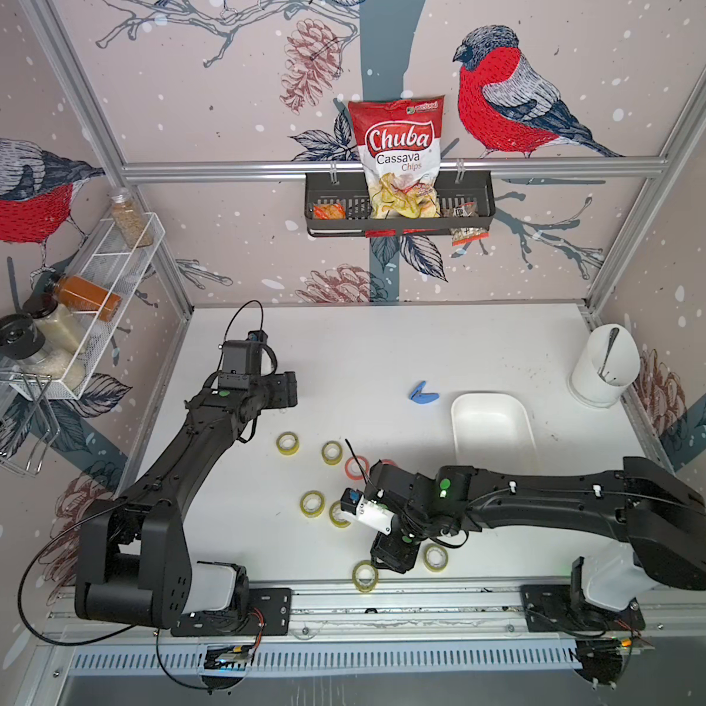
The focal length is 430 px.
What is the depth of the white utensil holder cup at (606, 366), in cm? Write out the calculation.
Edges: (587, 404), (625, 327)
Actual span ~ 19.3 cm
Span in pixels = sqrt((625 - 587)**2 + (404 - 327)**2) = 86 px
Distance from the camera = focal length * actual span / span in pixels = 430 * 19.3 / 86 = 96.5 cm
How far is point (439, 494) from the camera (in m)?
0.578
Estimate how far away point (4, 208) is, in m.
0.679
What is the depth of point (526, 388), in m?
1.039
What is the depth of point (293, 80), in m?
0.838
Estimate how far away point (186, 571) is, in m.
0.461
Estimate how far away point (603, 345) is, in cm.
96.8
